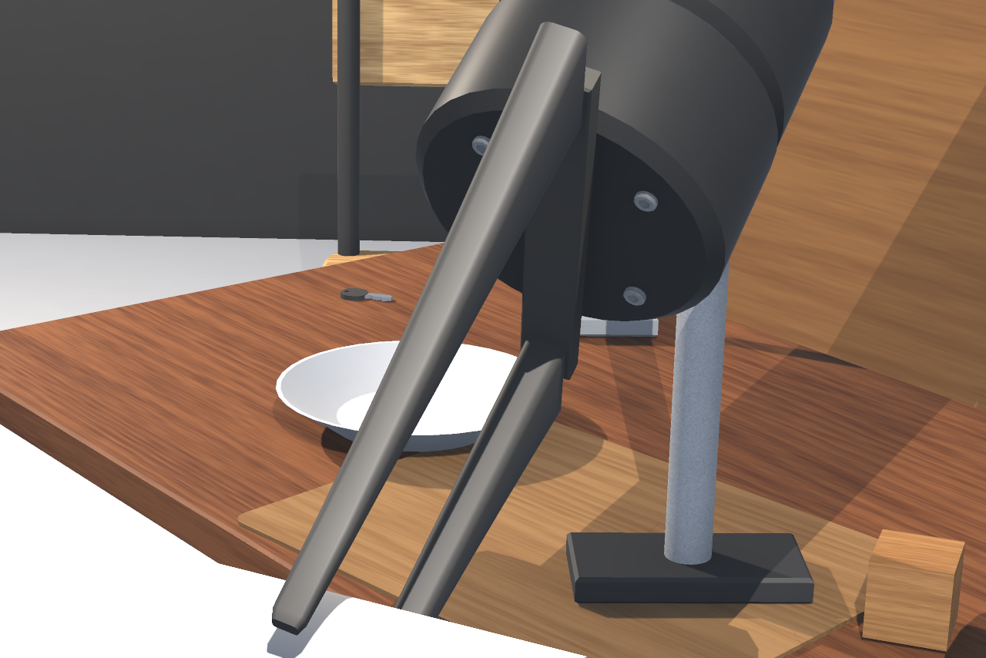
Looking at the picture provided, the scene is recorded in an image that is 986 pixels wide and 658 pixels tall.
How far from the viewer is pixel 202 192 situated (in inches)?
171.11

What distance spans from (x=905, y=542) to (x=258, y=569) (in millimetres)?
356

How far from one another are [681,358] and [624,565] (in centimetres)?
11.7

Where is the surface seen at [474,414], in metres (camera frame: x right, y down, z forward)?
(-0.012, 0.055, 1.345)

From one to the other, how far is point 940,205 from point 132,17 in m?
2.909

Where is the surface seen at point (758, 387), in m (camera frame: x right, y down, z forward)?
(0.182, 0.040, 1.426)

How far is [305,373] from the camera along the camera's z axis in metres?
1.364

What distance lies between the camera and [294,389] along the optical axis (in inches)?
52.64

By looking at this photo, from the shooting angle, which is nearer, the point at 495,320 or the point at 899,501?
the point at 899,501

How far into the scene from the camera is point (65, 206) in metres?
4.354

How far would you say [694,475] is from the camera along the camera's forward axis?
1.090 metres

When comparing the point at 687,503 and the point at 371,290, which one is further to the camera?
the point at 371,290

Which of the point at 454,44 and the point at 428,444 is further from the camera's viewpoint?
the point at 454,44

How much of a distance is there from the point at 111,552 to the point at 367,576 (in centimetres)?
74.4

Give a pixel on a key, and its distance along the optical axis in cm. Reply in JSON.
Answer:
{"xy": [363, 295], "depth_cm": 159.2}

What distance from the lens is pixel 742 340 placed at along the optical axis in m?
1.520

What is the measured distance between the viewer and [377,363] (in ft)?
4.592

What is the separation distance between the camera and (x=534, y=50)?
0.392 metres
